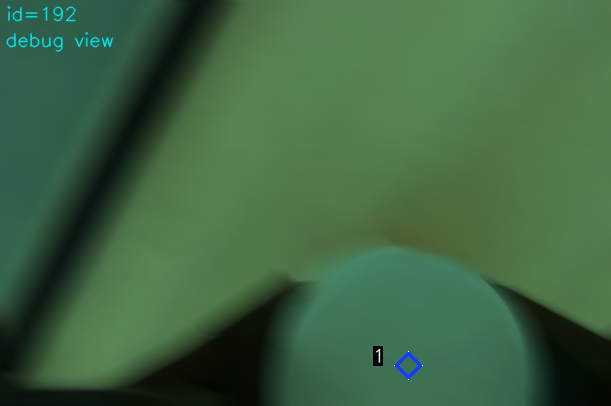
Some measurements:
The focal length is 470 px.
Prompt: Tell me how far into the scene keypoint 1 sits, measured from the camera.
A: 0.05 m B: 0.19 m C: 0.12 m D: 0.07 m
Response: D

